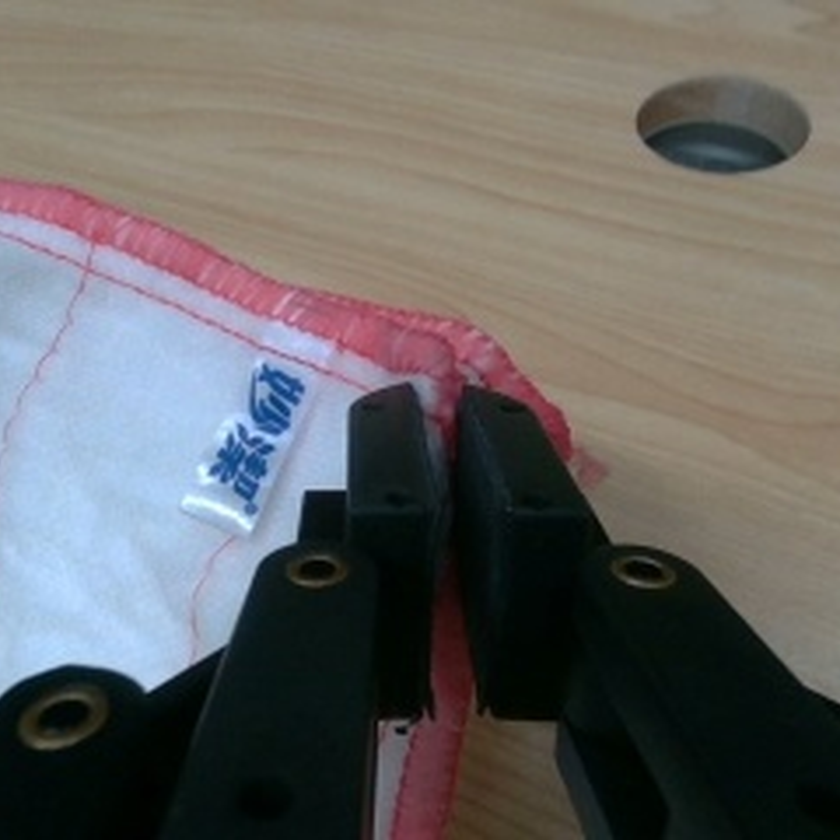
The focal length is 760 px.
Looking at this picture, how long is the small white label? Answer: 0.025 m
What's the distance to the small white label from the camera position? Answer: 0.104 m
